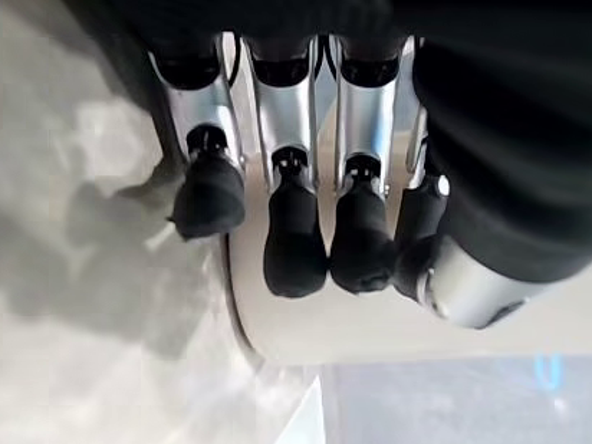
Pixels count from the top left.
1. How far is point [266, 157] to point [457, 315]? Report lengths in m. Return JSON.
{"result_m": 0.076}
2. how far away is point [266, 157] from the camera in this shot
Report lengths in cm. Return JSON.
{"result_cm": 14.3}
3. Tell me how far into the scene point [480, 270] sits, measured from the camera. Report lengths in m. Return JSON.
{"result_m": 0.082}
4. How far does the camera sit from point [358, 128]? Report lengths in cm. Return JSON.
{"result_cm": 12.9}
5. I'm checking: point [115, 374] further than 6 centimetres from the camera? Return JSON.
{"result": true}
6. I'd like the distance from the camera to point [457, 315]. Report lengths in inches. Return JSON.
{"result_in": 3.9}
